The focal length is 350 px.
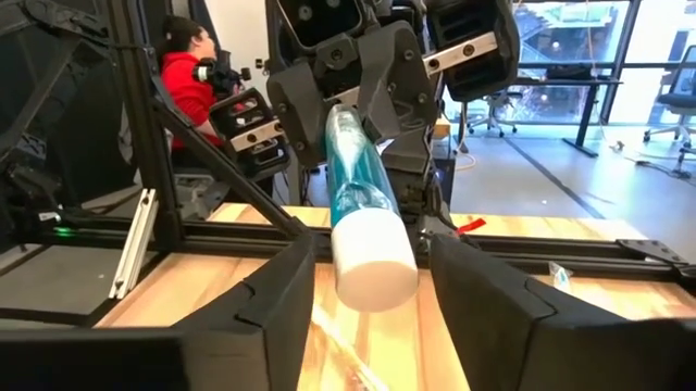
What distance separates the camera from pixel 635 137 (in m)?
3.84

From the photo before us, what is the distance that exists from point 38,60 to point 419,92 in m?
2.89

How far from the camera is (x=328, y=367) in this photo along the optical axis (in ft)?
1.15

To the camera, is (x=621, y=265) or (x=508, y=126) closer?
(x=621, y=265)

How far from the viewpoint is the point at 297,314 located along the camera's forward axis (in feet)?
0.26

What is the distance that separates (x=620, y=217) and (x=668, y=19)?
2.76m

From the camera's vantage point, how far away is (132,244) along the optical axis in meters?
0.48

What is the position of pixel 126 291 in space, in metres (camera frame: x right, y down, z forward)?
(-0.285, 0.129, 0.455)

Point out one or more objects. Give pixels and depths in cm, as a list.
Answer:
- white cap (372, 261): 8.6 cm

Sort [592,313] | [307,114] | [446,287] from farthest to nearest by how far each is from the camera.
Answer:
[307,114], [446,287], [592,313]

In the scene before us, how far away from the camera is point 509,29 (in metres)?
0.19

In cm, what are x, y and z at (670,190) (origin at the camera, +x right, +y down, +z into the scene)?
(260.9, -1.4, 282.0)

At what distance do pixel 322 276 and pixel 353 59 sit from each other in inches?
13.64

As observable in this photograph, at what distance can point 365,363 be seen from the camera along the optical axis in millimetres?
356

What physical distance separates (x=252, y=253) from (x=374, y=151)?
1.449 ft

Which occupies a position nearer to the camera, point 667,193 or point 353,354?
point 353,354

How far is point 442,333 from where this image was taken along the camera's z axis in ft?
1.28

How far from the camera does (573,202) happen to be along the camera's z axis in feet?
8.62
